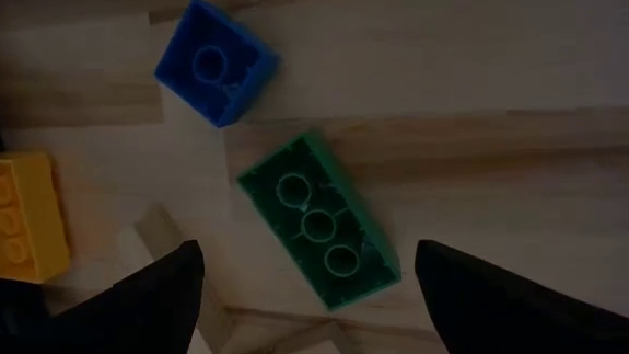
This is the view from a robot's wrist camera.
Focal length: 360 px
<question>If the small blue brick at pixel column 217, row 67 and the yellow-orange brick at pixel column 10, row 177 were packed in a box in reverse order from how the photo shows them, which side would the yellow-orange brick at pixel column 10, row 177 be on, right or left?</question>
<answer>right</answer>
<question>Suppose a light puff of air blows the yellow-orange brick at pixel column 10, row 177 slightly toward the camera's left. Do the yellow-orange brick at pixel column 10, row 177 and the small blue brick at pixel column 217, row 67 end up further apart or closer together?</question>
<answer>further apart</answer>
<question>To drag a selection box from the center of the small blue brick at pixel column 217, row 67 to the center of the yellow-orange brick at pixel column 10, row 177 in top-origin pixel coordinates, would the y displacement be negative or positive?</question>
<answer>positive</answer>
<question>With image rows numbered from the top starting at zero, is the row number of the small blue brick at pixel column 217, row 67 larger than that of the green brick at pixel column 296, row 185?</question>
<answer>no</answer>
